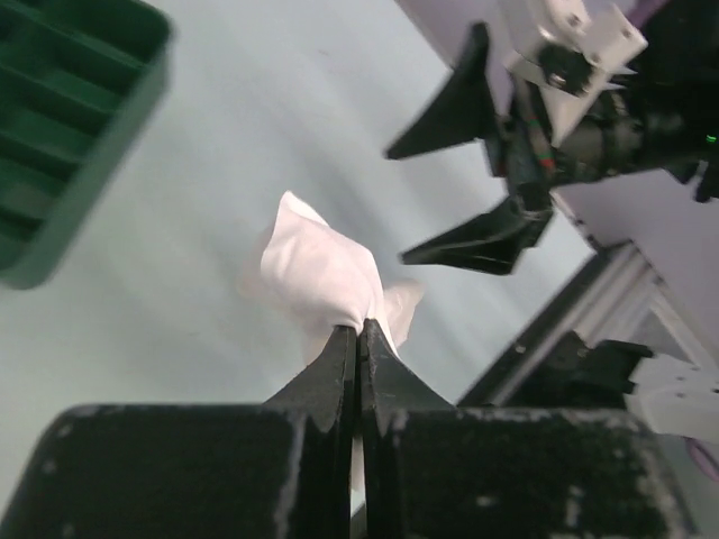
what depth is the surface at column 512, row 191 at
Its depth is about 9.6 inches.
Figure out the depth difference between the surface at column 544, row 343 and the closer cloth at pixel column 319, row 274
It's 17.1 inches deeper.
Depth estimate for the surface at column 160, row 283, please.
Somewhere near 17.5 inches.
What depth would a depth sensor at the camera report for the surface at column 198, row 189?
It's about 19.0 inches away.
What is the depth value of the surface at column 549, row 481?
Depth: 1.2 inches.
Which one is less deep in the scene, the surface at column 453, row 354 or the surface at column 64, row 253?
Closer: the surface at column 64, row 253
